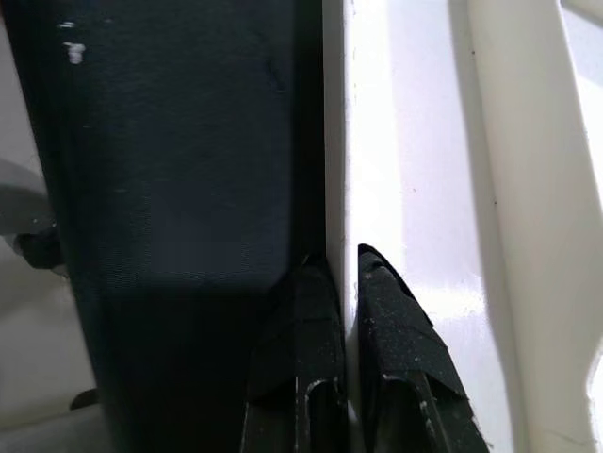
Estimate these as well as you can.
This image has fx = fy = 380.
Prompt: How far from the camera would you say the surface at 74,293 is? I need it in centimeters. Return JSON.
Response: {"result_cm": 9.8}

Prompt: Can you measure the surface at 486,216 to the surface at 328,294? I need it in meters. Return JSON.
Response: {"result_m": 0.102}

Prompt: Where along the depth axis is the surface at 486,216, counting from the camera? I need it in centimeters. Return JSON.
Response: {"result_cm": 14.9}

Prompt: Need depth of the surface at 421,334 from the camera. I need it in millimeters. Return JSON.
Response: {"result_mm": 66}

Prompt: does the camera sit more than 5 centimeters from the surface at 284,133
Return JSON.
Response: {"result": true}

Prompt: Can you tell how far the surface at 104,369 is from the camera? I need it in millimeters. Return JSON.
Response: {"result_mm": 93}

